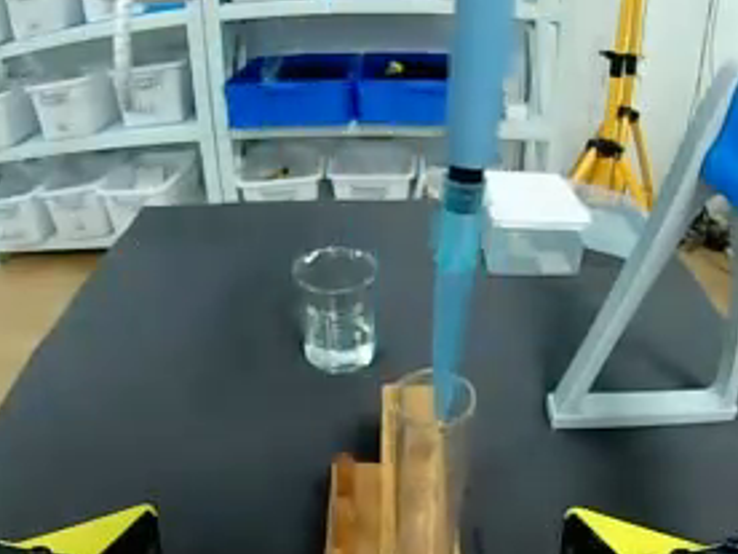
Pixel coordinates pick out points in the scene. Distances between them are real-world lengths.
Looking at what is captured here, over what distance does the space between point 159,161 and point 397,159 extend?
962 millimetres

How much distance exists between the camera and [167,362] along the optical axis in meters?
0.463

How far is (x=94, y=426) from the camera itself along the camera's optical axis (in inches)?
15.51

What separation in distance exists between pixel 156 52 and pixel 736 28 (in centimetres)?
255.8

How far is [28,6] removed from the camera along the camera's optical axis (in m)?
1.621

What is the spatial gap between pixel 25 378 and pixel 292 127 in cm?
149.4

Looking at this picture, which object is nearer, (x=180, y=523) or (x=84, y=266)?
(x=180, y=523)

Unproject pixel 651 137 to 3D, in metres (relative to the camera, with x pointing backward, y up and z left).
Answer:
(-2.282, 0.647, -1.271)

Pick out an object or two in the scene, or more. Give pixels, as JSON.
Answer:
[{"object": "tube", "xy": [426, 499]}]

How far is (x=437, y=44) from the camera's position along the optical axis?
220.0 cm

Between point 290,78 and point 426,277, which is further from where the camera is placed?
point 290,78

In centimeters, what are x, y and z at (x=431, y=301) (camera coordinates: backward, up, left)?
(-53.6, -2.2, -6.0)

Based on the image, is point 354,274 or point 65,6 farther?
point 65,6

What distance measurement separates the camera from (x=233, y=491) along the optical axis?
1.140 feet

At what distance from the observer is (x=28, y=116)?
1950 mm

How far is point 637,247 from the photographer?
0.333 m

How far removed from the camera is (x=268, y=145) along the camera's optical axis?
2206mm

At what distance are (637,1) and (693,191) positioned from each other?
5.306 feet
